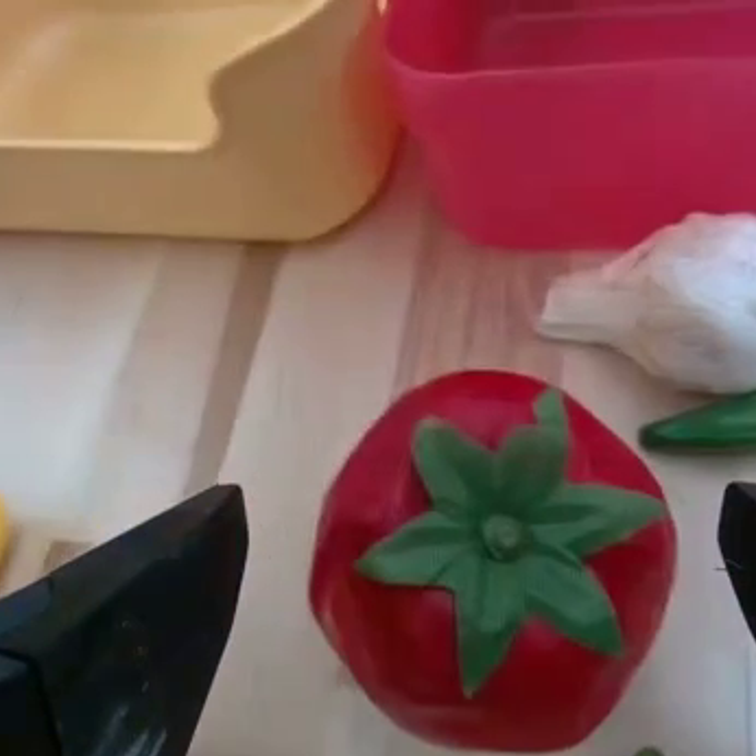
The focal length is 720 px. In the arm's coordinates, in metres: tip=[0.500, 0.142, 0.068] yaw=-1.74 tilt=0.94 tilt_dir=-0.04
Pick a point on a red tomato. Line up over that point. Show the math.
Red tomato: pixel (545, 700)
Where the gripper would land: (491, 529)
Error right in the picture ≈ 0.006 m
Error up in the picture ≈ -0.023 m
Picture right, in the arm's axes = (cos(yaw), sin(yaw)) = (cos(-1.74), sin(-1.74)) = (-0.168, -0.986)
Picture up, in the arm's axes = (-sin(yaw), cos(yaw)) = (0.986, -0.168)
Move = error right · picture right + error up · picture up = 0.006 · (-0.168, -0.986) + (-0.023) · (0.986, -0.168) = (-0.024, -0.002) m
Goal = tip + move = (0.500, 0.142) + (-0.024, -0.002) = (0.476, 0.140) m
Distance to move = √((-0.024)² + (-0.002)²) = 0.024 m
Already lined up (within 0.02 m)? 0.024 ≥ 0.02, so no
